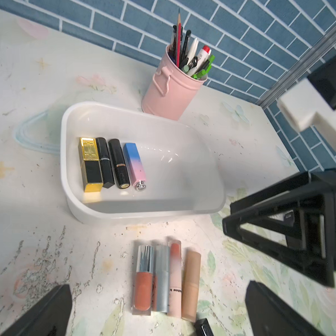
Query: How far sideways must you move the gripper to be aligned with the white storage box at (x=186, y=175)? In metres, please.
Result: 0.06 metres right.
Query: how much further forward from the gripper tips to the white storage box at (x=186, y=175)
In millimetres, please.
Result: ~280 millimetres.
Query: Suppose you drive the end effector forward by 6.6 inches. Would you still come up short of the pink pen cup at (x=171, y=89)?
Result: Yes.
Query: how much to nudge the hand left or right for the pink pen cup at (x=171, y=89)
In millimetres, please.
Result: 25 millimetres right.
